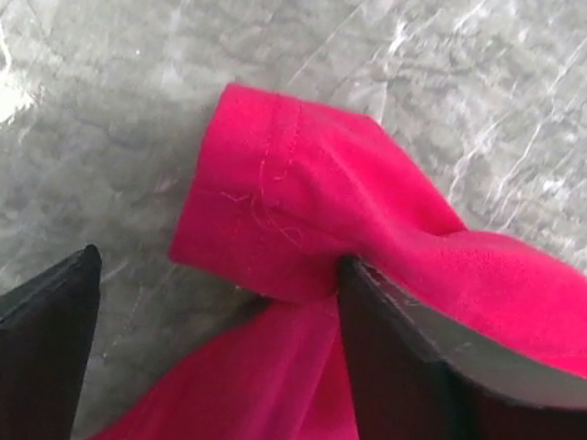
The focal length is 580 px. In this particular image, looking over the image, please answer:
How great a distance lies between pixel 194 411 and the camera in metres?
0.154

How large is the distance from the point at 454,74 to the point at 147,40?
100 millimetres

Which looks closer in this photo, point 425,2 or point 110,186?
point 110,186

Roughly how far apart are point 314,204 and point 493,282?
6.1 centimetres

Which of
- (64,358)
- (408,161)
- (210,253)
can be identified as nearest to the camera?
(64,358)

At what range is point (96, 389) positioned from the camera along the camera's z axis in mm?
155

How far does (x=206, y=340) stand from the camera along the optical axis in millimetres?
166

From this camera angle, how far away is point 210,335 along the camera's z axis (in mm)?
167

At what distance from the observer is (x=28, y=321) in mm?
100

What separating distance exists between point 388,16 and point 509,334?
101 mm

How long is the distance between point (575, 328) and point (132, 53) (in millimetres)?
152

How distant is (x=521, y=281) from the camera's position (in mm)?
171

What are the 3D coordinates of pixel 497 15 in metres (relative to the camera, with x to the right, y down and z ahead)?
(0.067, -0.068, 0.195)

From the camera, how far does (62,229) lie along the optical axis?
0.146 metres

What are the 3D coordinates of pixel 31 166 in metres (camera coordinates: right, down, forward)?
(-0.067, -0.014, 0.141)

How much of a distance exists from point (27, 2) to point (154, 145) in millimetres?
48

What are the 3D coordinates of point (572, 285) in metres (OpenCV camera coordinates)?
(0.083, 0.019, 0.180)

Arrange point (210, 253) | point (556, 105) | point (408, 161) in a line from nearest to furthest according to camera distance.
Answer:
point (210, 253) < point (408, 161) < point (556, 105)

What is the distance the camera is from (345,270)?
146mm

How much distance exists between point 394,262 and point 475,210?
0.197 feet

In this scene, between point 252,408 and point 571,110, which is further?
point 571,110

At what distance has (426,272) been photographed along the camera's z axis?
15.8 cm

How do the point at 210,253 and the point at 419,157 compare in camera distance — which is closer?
the point at 210,253
